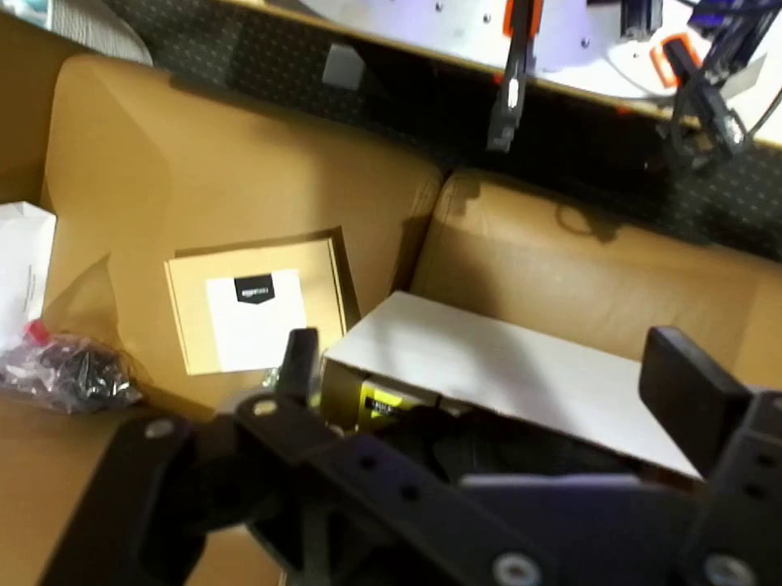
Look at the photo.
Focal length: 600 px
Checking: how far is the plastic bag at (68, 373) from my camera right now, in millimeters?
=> 870 millimeters
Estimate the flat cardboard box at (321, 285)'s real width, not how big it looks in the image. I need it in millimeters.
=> 173 millimeters
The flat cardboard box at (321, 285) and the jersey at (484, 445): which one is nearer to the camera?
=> The jersey
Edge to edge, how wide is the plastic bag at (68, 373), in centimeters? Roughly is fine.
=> 11 centimeters
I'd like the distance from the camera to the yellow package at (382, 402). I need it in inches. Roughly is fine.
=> 30 inches
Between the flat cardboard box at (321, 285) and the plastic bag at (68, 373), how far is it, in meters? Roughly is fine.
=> 0.41 meters
